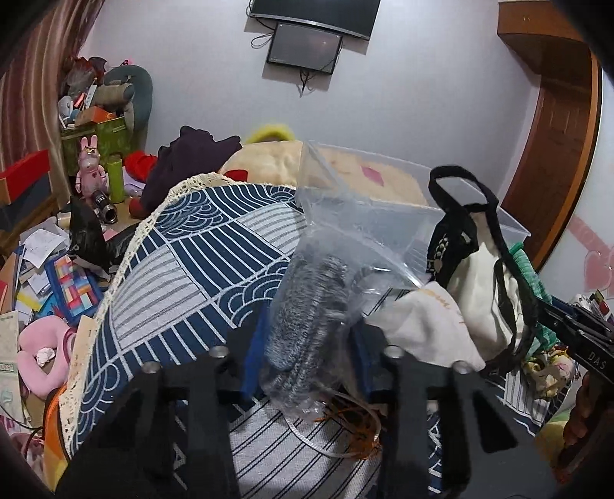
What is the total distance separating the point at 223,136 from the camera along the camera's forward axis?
1.330 metres

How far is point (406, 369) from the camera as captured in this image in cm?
6.6

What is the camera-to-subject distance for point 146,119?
3.541 feet

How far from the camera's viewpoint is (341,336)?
9.7 cm

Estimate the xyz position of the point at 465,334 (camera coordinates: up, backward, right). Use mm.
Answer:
(-44, -94, 80)

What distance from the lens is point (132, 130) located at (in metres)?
1.019

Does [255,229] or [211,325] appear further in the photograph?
[255,229]

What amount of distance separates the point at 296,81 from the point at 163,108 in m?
0.886

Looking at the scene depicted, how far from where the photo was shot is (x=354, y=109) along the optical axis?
1.300m

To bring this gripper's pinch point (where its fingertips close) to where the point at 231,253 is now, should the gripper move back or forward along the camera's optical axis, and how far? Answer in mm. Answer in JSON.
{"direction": "forward", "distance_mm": 59}

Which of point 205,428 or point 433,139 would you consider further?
point 433,139

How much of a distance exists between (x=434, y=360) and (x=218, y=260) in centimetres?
16.4

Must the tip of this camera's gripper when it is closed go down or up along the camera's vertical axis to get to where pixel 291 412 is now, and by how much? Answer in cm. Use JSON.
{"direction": "down", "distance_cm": 4.4}

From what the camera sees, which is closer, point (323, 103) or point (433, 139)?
point (323, 103)

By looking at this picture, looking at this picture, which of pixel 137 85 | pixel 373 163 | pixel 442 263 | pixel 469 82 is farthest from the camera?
pixel 469 82

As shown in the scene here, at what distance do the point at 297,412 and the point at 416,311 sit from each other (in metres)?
0.076

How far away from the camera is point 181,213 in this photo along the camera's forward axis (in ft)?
0.722

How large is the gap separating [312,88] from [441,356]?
151.5 cm

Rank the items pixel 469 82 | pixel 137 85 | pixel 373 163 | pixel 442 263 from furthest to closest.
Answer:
pixel 469 82
pixel 137 85
pixel 373 163
pixel 442 263

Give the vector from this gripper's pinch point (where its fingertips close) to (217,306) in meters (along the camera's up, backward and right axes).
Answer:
(-0.004, -0.014, -0.059)

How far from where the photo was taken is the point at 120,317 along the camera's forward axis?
11.7 cm

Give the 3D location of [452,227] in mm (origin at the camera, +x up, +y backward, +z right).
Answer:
(13, -125, 88)

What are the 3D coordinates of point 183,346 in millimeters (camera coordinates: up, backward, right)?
(-58, -117, -73)

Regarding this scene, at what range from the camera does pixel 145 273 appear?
0.490ft

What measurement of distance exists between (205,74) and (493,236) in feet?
5.261

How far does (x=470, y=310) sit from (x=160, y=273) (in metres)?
0.216

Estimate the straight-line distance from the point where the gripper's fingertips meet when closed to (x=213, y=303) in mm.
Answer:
65
